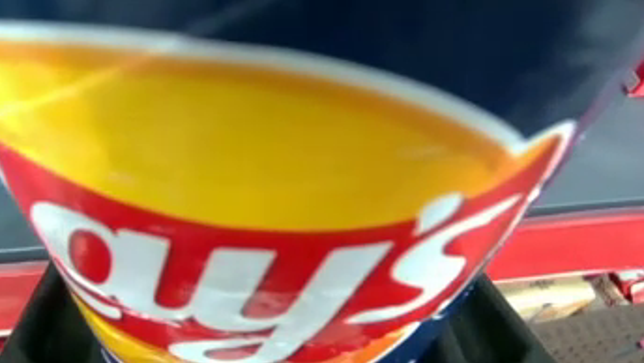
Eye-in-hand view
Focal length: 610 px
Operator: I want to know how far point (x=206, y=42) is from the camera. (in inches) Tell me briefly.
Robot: I'd say 1.5 in.
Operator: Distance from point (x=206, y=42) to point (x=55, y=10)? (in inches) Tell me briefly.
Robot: My estimate is 0.4 in.
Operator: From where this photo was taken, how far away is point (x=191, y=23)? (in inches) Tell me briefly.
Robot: Point (x=191, y=23) sits about 1.4 in away.
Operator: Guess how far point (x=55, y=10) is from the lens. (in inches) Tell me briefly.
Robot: Maybe 1.4 in.
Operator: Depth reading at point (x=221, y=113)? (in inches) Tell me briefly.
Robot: Close to 1.6 in.
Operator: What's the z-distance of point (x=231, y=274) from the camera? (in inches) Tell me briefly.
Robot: I'd estimate 2.1 in.
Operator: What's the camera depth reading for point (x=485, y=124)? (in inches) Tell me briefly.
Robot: 1.8 in.
